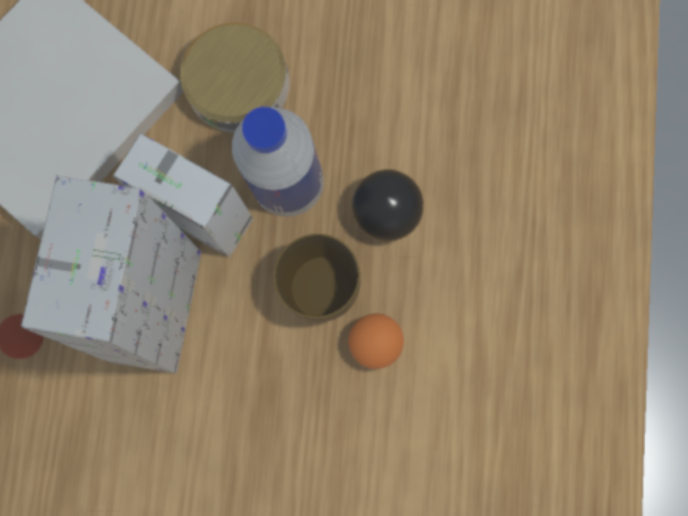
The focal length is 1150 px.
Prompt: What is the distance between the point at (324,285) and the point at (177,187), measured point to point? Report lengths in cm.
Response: 15.2

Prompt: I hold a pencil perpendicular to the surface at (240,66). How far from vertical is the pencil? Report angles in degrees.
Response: 0

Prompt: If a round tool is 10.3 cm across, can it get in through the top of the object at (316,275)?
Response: no

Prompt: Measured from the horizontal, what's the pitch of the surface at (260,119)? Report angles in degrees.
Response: 0

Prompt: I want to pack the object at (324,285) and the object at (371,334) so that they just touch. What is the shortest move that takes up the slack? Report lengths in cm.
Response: 1.0

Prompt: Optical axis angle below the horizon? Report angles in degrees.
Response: 78

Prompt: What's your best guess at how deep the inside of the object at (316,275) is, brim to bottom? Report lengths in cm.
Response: 5.3

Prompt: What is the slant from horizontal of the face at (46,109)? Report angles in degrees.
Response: 0

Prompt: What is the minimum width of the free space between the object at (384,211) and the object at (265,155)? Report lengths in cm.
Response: 2.9

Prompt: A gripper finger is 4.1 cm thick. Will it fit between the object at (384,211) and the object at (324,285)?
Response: no

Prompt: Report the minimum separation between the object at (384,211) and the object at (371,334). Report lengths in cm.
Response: 5.7

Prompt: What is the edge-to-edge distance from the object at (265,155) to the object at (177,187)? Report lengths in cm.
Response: 1.2

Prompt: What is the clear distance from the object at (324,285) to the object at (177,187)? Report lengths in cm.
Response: 4.7

